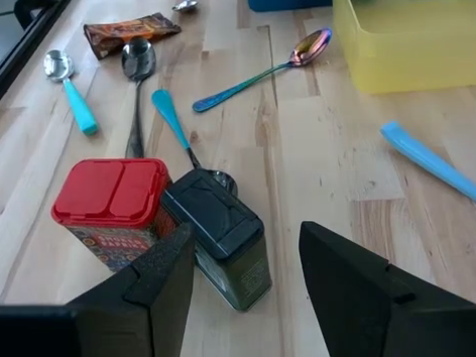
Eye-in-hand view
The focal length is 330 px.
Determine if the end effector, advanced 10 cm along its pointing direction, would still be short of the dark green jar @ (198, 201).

Nope

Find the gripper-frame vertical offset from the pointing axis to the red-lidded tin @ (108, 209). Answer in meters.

0.023 m down

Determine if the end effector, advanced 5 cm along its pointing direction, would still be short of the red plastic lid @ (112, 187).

Yep

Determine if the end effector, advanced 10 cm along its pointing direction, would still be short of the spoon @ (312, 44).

Yep

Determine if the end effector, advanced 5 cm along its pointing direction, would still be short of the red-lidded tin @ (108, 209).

Yep

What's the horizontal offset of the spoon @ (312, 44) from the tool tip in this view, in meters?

0.092 m to the right

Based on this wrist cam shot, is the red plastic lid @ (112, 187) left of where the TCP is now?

Yep

